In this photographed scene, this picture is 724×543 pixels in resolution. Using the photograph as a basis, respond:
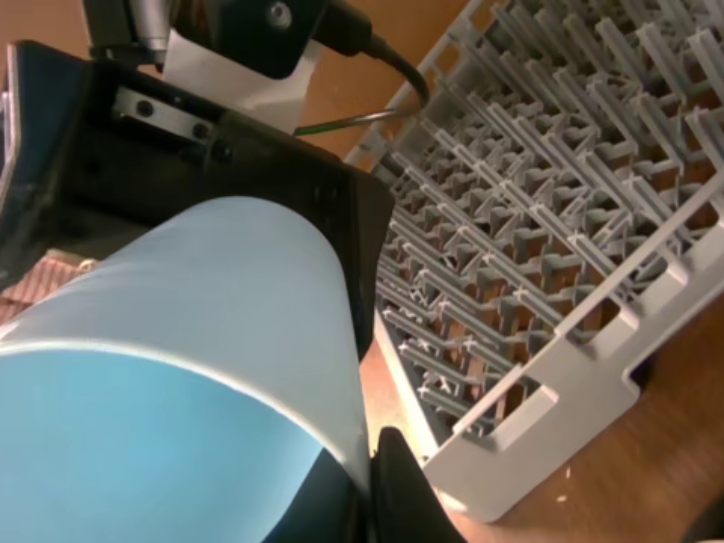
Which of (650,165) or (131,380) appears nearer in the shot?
(131,380)

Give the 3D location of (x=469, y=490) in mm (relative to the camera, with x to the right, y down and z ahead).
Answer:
(80, 162, 360)

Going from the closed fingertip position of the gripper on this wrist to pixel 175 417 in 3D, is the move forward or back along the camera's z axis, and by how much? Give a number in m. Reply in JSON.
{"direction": "forward", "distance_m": 0.021}

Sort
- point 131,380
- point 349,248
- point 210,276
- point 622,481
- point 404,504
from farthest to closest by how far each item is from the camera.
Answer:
point 622,481
point 349,248
point 131,380
point 210,276
point 404,504

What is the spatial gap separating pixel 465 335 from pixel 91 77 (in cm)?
41.5

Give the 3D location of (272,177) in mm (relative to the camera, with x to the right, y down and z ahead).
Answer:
(-33, -35, 181)

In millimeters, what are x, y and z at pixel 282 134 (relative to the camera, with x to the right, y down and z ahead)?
(-30, -51, 183)

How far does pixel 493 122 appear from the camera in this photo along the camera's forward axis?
22.46 inches

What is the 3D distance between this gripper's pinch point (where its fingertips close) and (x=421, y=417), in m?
0.369

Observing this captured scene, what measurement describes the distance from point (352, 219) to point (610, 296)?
0.681 feet

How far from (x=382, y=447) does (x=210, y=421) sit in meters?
0.056

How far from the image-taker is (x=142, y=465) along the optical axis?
0.359 ft

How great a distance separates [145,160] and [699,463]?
35.4 centimetres

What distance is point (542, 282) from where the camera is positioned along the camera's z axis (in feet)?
1.451

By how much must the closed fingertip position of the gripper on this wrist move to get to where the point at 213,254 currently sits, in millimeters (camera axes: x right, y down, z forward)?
(-29, -38, 0)

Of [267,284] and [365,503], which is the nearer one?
[365,503]

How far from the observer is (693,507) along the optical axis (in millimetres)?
294

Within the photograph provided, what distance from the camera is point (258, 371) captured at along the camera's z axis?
0.068 m

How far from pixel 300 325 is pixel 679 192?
391 millimetres

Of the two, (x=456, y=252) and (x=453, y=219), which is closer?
(x=453, y=219)

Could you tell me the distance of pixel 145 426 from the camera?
0.366 feet

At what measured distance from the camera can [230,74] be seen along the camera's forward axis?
6.92 inches

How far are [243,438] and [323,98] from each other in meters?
0.734

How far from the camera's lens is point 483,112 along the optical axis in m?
0.568

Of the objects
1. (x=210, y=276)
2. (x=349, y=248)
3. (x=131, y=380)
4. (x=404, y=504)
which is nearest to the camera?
(x=404, y=504)

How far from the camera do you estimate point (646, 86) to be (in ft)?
1.516

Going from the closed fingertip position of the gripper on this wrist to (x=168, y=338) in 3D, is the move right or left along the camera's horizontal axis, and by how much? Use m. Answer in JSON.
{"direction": "left", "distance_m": 0.026}
